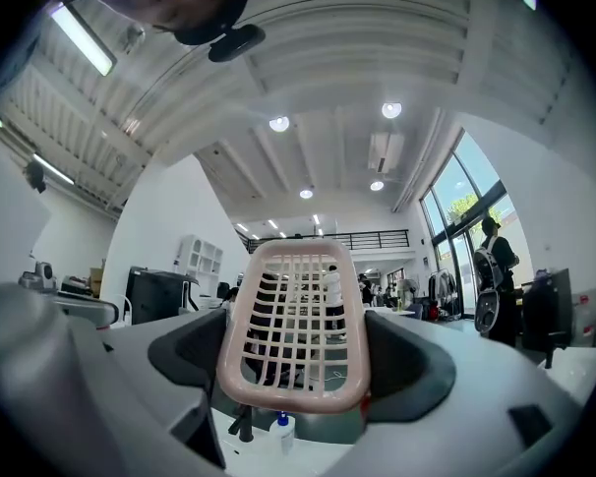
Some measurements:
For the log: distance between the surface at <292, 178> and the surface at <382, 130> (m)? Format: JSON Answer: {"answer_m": 3.91}
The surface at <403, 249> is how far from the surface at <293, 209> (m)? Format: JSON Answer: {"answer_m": 5.13}
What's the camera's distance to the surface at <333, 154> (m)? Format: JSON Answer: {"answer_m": 4.75}
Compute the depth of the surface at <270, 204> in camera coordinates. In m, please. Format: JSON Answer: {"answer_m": 7.22}
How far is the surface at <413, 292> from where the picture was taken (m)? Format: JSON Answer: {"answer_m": 4.24}
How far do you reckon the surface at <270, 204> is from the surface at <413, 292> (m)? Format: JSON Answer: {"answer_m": 7.10}
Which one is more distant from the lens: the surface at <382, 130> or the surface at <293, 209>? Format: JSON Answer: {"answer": "surface at <293, 209>"}
